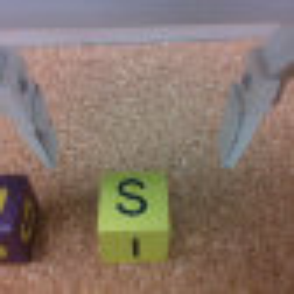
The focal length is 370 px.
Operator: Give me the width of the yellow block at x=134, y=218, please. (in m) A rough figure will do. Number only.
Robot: 0.03
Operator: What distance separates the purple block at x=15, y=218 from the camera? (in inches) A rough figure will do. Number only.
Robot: 7
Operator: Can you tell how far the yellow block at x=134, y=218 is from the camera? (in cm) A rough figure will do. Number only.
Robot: 17
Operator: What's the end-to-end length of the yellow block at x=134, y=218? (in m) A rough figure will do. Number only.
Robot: 0.04
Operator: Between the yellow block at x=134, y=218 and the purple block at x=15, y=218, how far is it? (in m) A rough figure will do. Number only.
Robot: 0.06
